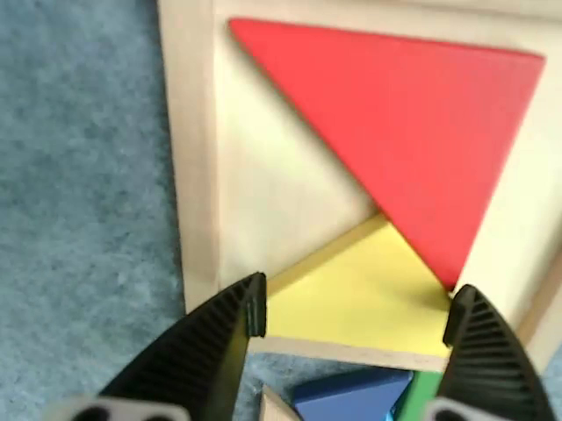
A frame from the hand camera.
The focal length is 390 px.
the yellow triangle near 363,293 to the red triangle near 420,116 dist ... 0.055 m
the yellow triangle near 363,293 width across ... 0.048 m
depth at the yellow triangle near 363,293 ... 0.120 m
